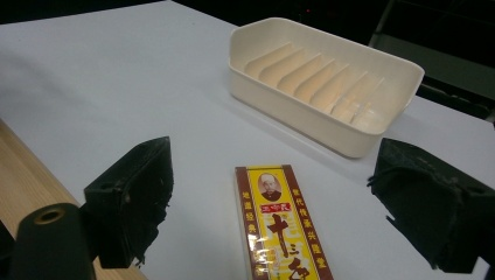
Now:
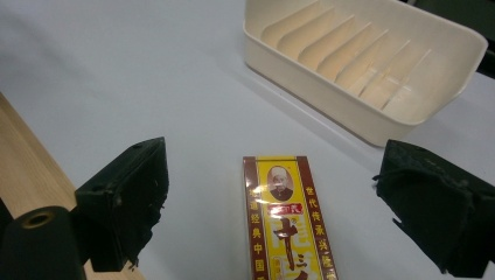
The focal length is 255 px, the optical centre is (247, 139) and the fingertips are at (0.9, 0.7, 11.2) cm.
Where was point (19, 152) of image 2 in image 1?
[18, 175]
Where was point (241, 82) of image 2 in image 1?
[228, 109]
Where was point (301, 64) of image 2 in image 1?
[280, 90]
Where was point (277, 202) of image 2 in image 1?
[268, 202]
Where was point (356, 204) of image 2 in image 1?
[338, 206]
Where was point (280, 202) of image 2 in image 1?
[271, 202]
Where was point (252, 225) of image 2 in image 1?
[248, 222]
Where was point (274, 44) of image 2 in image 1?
[256, 75]
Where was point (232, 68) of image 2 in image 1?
[219, 98]
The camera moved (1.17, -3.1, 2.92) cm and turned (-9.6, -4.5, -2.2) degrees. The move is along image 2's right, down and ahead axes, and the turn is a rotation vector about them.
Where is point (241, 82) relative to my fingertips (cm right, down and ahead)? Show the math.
Match in image 1: (228, 109)
Lens distortion: small
Without the rotation = (228, 109) rotated by (9.6, 4.5, 2.2) degrees = (250, 64)
Shift in y = 64 - 82 = -18 px
Pixels from centre = 64 - 139 = -75 px
Depth = (focal length * move down - pixels from centre * move ahead) / shift = (255 * (-3.1) - (-75) * 2.92) / (-18) = (-790.5 - (-219)) / (-18) = -571.5 / (-18) = 31.8 cm
Right of the camera = (x - centre x) * depth / focal length = (241 - 247) * 31.8 / 255 = -0.7 cm
Down from the camera = (y - centre y) * depth / focal length = (82 - 139) * 31.8 / 255 = -7.1 cm
From the fingertips = (right, down, depth) - fingertips = (-0.7, -7.1, 31.8) - (0.9, 0.7, 11.2) = (-1.6, -7.8, 20.6) cm
Is that point where the fingertips would close? no
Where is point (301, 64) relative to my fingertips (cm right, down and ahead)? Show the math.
Match in image 1: (280, 90)
Lens distortion: small
Without the rotation = (280, 90) rotated by (9.6, 4.5, 2.2) degrees = (306, 45)
Shift in y = 45 - 64 = -19 px
Pixels from centre = 45 - 139 = -94 px
Depth = (focal length * move down - pixels from centre * move ahead) / shift = (255 * (-3.1) - (-94) * 2.92) / (-19) = (-790.5 - (-274.48)) / (-19) = -516.02 / (-19) = 27.2 cm
Right of the camera = (x - centre x) * depth / focal length = (301 - 247) * 27.2 / 255 = 5.8 cm
Down from the camera = (y - centre y) * depth / focal length = (64 - 139) * 27.2 / 255 = -8.0 cm
From the fingertips = (right, down, depth) - fingertips = (5.8, -8.0, 27.2) - (0.9, 0.7, 11.2) = (4.9, -8.7, 16.0) cm
Is that point where the fingertips would close? no
